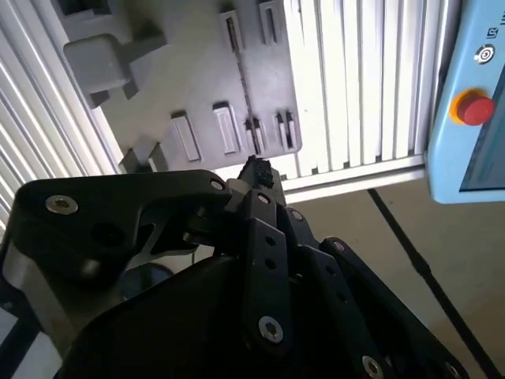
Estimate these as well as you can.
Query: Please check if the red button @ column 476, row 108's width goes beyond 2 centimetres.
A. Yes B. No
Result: A
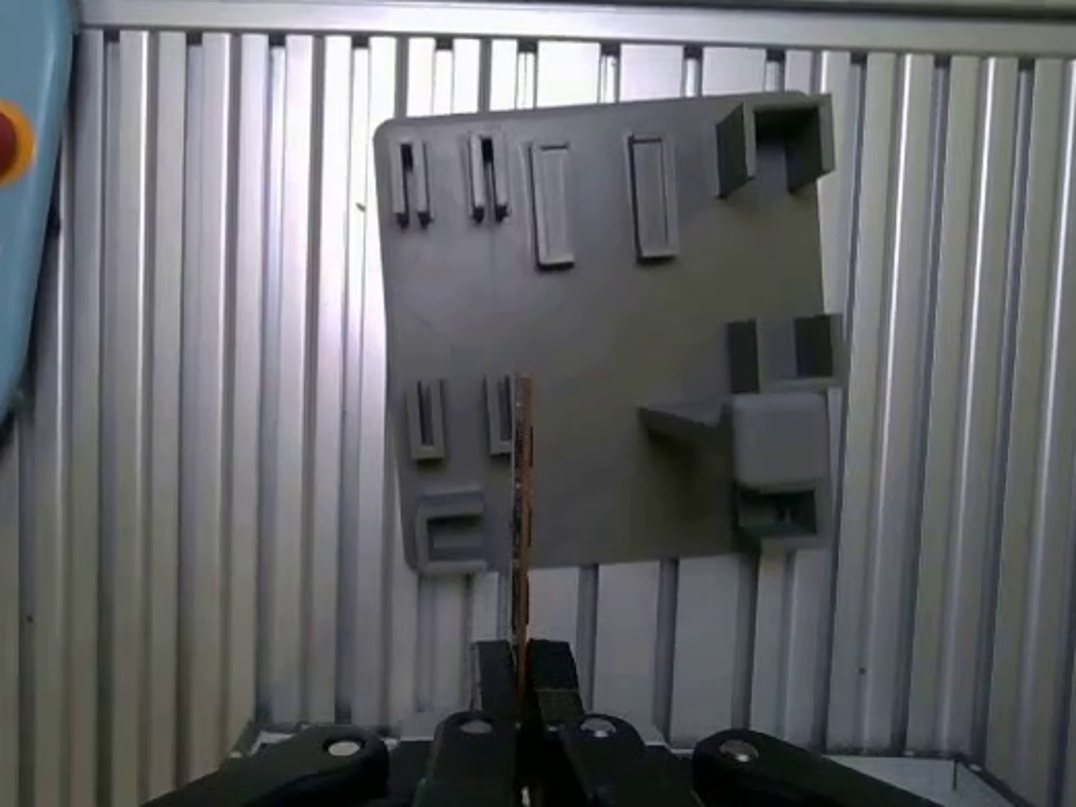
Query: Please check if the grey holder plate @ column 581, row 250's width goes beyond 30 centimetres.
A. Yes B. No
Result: B
